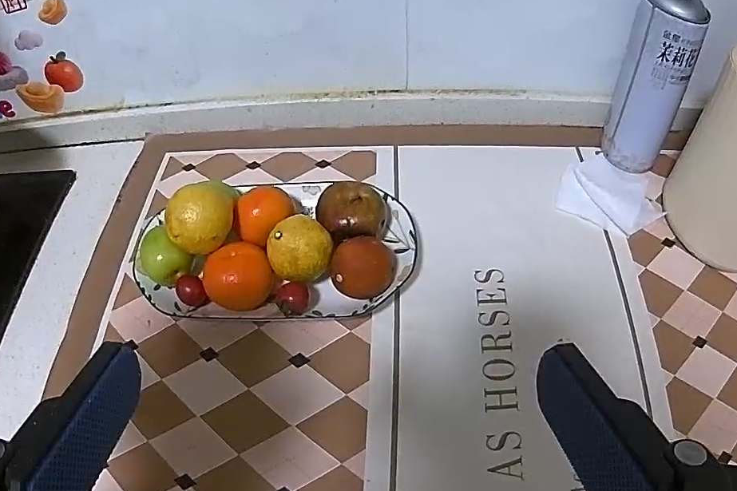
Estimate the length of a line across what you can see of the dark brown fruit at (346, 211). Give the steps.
Physical size ≈ 6.4 cm
Edge pixels: (315, 215), (387, 206)
Apparent size = √((387 − 315)² + (215 − 206)²) = 73 px
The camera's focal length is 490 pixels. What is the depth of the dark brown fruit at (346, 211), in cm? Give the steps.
Depth = focal length × physical size ÷ apparent size = 490 × 6.4 ÷ 73 = 43.0 cm
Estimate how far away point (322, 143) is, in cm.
58.8
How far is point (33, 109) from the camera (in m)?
0.617
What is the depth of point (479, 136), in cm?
57.2
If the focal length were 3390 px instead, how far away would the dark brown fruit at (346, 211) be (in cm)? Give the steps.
Depth = focal length × physical size ÷ apparent size = 3390 × 6.4 ÷ 73 = 297.2 cm
